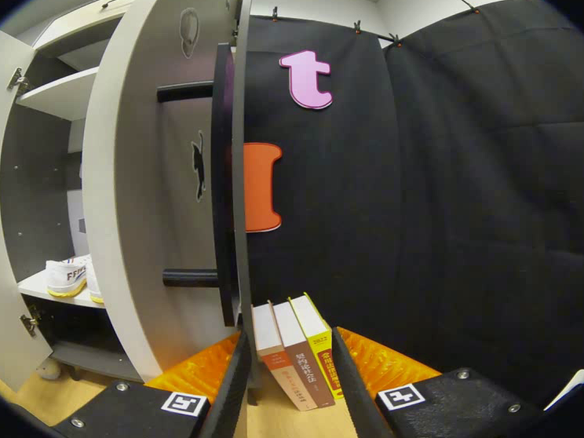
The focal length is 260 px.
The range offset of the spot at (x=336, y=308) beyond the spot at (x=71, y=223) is 401 mm.
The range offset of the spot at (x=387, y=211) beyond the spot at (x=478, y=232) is 222 mm.
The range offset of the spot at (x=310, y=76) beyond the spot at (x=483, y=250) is 142 mm.
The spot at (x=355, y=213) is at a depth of 847 mm.
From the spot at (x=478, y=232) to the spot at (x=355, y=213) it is 444 mm.
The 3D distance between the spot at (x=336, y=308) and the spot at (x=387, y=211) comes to 447 mm.
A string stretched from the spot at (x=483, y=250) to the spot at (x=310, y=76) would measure 903 mm.
